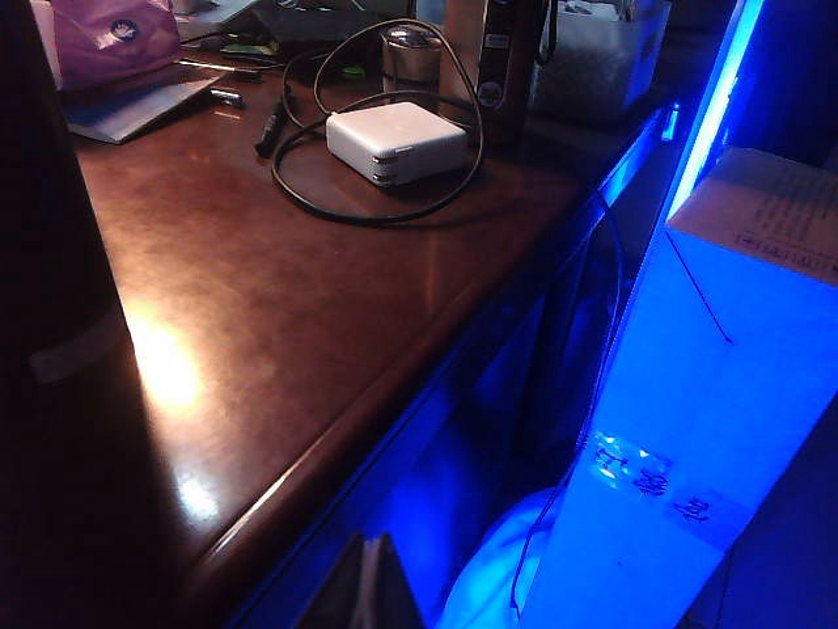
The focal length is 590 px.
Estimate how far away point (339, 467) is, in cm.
22.9
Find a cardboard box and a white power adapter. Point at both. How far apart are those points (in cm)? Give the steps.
Cardboard box: pixel (723, 379), depth ≈ 34.8 cm
White power adapter: pixel (397, 143), depth ≈ 40.6 cm
Offset in the image plane ≈ 24.6 cm
Depth offset = 40.6 − 34.8 = 5.8 cm
Total distance = √(offset in the image plane² + depth offset²) = √(24.6² + 5.8²) = 25.3 cm
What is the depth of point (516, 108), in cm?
47.4
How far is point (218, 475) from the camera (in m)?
0.22
